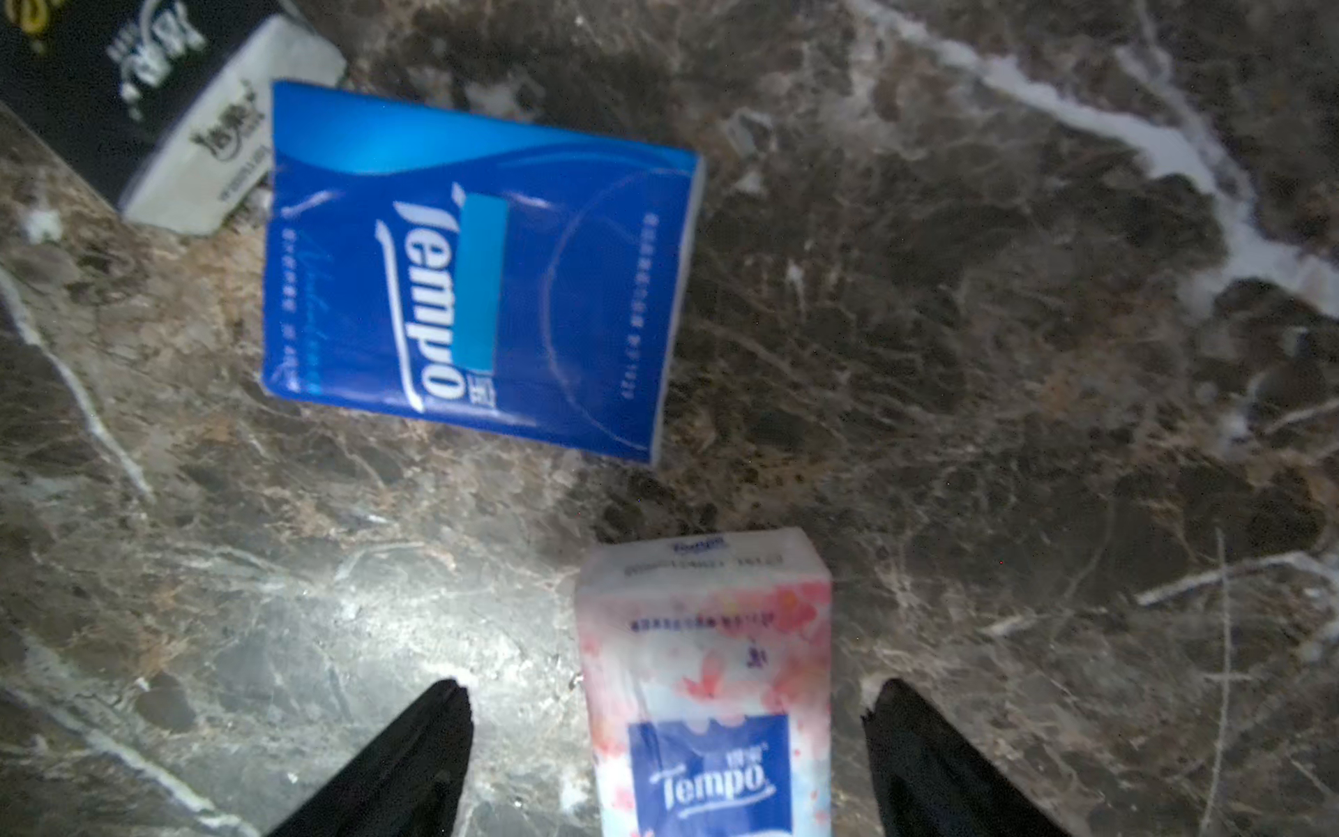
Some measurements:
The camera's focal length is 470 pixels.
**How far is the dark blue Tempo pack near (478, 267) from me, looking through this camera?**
Approx. 0.082 metres

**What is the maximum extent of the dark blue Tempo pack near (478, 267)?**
Approx. 0.072 metres

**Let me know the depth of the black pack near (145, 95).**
Approx. 0.085 metres

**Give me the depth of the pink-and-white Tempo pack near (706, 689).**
Approx. 0.097 metres

